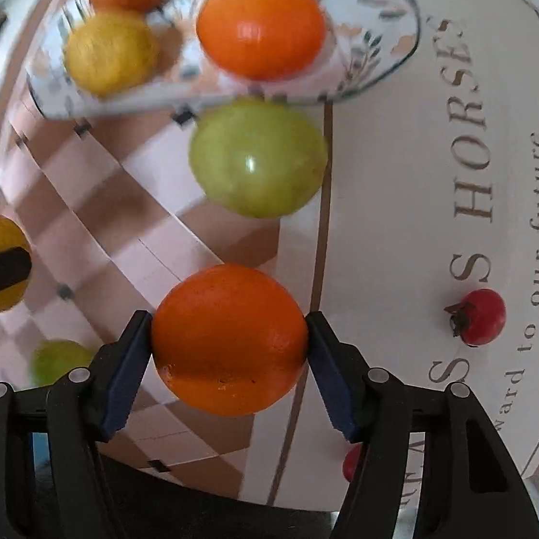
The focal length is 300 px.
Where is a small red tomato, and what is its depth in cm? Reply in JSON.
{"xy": [477, 317], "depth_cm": 10.0}
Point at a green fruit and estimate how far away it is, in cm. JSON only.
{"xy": [258, 158], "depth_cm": 10.5}
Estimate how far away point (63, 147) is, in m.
0.192
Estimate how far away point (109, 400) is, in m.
0.063
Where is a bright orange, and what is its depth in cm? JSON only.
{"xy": [229, 346], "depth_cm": 8.6}
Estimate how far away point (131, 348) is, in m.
0.084
